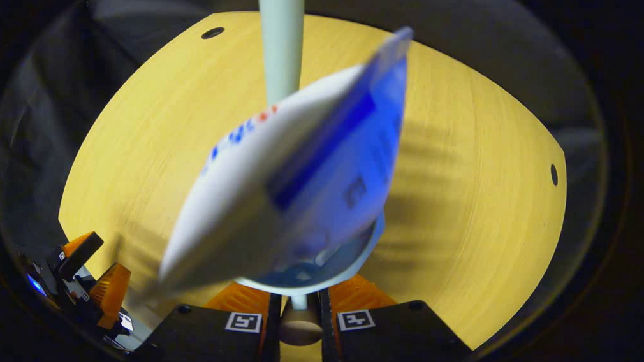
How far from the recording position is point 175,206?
17.4cm

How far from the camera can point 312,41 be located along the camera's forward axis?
232 millimetres

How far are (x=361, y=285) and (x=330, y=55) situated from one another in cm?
28.3

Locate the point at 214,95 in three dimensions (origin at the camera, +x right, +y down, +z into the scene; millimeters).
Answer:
(-128, -118, 204)

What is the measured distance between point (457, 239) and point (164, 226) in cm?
31.3

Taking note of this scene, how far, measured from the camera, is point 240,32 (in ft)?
0.788

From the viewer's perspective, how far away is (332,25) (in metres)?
0.248

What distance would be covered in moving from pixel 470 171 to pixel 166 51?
54.6 centimetres

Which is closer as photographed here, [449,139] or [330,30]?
[449,139]

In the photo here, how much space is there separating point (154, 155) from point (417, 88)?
34.1 cm

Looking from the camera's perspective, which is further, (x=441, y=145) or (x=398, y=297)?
(x=441, y=145)

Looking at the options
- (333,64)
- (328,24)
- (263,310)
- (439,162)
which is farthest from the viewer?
(328,24)

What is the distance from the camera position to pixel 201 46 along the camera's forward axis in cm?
23.0

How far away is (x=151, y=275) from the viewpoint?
0.501 feet

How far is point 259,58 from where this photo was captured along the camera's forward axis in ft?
0.726

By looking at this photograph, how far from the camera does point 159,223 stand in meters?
0.167

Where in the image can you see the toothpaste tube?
(298, 185)

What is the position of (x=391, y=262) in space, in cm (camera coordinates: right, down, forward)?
(6.6, 8.6, 17.0)
